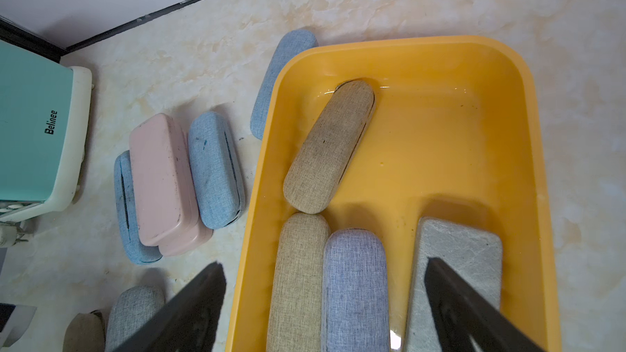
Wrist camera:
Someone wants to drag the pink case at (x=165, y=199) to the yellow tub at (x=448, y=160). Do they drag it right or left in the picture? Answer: Right
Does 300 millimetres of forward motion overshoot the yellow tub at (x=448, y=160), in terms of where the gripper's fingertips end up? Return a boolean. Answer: True
